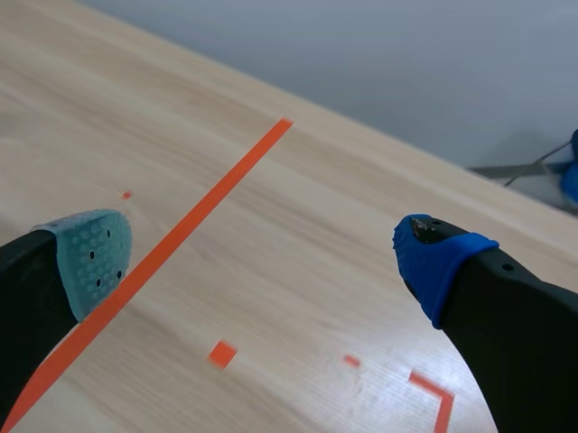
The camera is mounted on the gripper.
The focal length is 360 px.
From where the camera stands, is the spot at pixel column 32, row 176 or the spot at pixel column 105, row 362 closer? Closer: the spot at pixel column 105, row 362
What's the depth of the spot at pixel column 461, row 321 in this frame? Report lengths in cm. That's 8.9cm.
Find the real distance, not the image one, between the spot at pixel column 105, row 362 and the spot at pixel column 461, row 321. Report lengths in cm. My estimate is 31.5cm.
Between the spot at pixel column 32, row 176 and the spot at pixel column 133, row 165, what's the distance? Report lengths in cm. Somewhere around 11.1cm.
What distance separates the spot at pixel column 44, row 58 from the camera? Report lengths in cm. It's about 53.0cm away.
